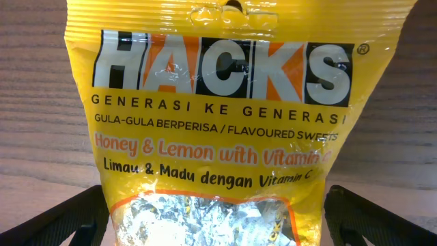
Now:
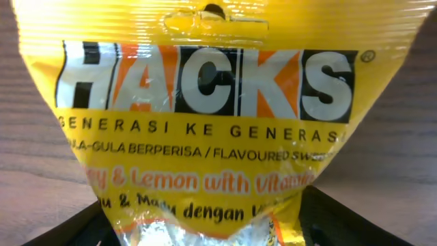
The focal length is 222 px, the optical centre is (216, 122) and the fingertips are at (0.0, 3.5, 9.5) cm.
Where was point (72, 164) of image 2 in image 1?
[74, 169]
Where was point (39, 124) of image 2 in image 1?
[45, 132]
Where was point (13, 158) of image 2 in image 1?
[19, 164]
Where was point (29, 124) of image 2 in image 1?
[35, 132]
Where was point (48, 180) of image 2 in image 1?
[52, 184]
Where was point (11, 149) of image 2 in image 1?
[17, 155]
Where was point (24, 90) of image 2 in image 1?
[32, 100]
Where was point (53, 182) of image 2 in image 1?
[56, 186]
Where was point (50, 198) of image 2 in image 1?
[52, 201]
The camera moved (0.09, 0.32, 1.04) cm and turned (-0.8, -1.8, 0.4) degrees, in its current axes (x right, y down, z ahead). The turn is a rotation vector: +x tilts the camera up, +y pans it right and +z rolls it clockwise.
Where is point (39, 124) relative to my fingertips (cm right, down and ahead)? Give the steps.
In image 1: (45, 132)
Lens distortion: small
Corrected for the turn = (45, 132) rotated by (0.8, 1.8, -0.4) degrees = (56, 130)
Shift in x = 56 − 39 = 17 px
Pixels from centre = 56 − 216 = -160 px
Depth = (focal length × move right − pixels from centre × move ahead) ÷ shift = (222 × 0.09 − (-160) × 1.04) ÷ 17 = (19.98 − (-166.4)) ÷ 17 = 186.38 ÷ 17 = 11.0 cm
Right of the camera = (x − centre x) × depth ÷ focal length = (39 − 216) × 11.0 ÷ 222 = -8.8 cm
Down from the camera = (y − centre y) × depth ÷ focal length = (124 − 122) × 11.0 ÷ 222 = 0.1 cm
From the fingertips = (right, down, depth) − fingertips = (-8.8, 0.1, 11.0) − (0.0, 3.5, 9.5) = (-8.8, -3.4, 1.5) cm
Between the fingers? no
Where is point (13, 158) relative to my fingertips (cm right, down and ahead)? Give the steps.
In image 1: (19, 164)
Lens distortion: small
Corrected for the turn = (19, 164) rotated by (0.8, 1.8, -0.4) degrees = (32, 161)
Shift in x = 32 − 13 = 19 px
Pixels from centre = 32 − 216 = -184 px
Depth = (focal length × move right − pixels from centre × move ahead) ÷ shift = (222 × 0.09 − (-184) × 1.04) ÷ 19 = (19.98 − (-191.36)) ÷ 19 = 211.34 ÷ 19 = 11.1 cm
Right of the camera = (x − centre x) × depth ÷ focal length = (13 − 216) × 11.1 ÷ 222 = -10.1 cm
Down from the camera = (y − centre y) × depth ÷ focal length = (158 − 122) × 11.1 ÷ 222 = 1.8 cm
From the fingertips = (right, down, depth) − fingertips = (-10.1, 1.8, 11.1) − (0.0, 3.5, 9.5) = (-10.1, -1.7, 1.6) cm
Between the fingers? no
